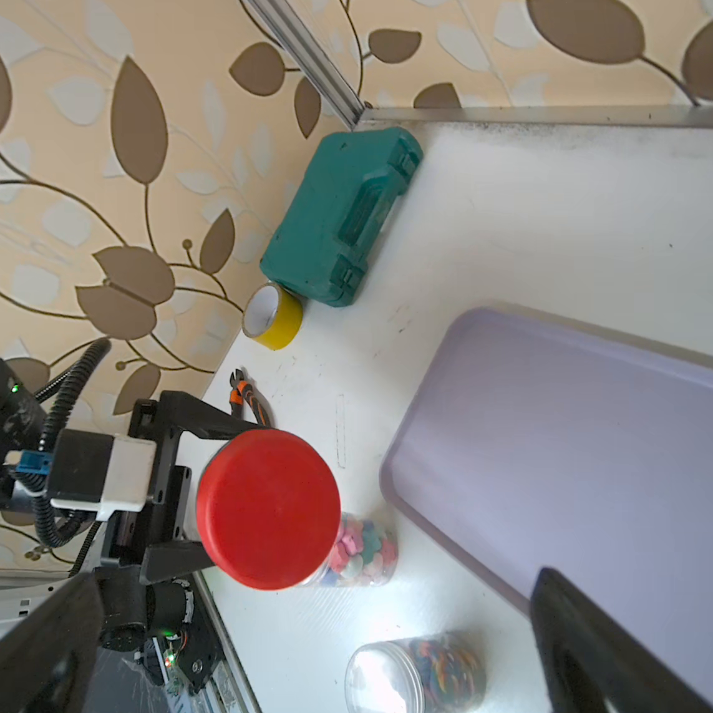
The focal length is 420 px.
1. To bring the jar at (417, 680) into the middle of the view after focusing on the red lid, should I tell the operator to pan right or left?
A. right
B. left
A
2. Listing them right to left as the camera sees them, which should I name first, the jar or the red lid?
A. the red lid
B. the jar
B
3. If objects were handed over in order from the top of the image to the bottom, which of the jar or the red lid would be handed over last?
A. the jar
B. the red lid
A
